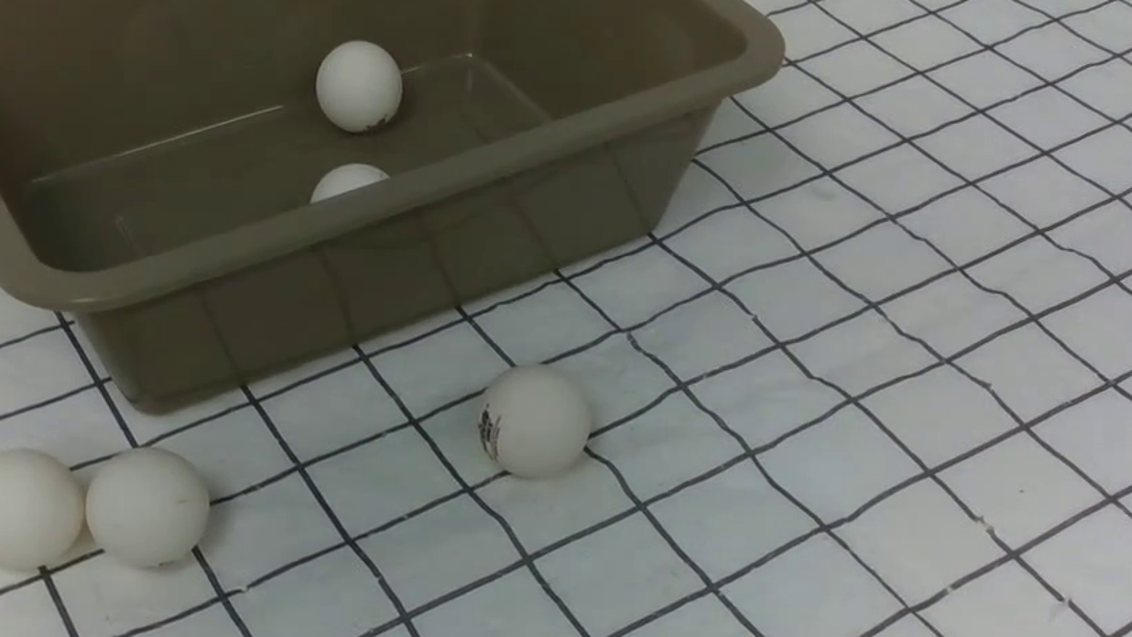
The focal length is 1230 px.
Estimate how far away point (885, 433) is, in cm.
46.9
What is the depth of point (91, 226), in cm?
53.7
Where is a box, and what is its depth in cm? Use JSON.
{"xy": [131, 138], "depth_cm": 56.8}
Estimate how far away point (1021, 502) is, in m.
0.45
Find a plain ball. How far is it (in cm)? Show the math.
Position in the image: (22, 505)
Edges: (21, 449), (21, 570)
Size in the image = 570 - 449 = 121 px
Real size ~ 4.1 cm
Depth = focal length * real size / size in the image = 1230 * 4.1 / 121 = 41.7 cm
